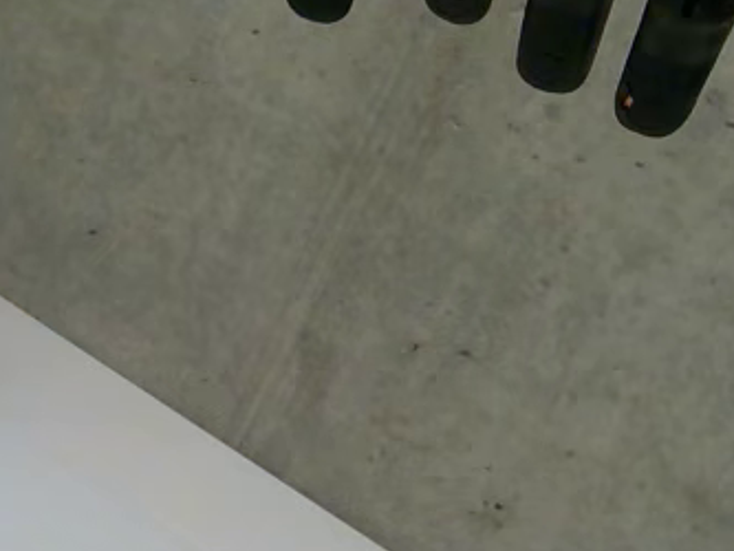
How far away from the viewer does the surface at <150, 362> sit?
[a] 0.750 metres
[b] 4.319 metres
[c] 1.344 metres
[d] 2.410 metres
a
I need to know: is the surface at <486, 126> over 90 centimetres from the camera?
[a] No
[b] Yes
a
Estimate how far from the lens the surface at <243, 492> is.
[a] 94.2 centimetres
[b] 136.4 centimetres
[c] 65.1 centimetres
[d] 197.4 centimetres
c
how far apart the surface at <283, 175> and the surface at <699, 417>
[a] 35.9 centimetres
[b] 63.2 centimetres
a
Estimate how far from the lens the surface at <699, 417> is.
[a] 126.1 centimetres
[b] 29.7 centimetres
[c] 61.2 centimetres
c
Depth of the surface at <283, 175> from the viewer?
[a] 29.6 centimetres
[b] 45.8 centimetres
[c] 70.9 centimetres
c
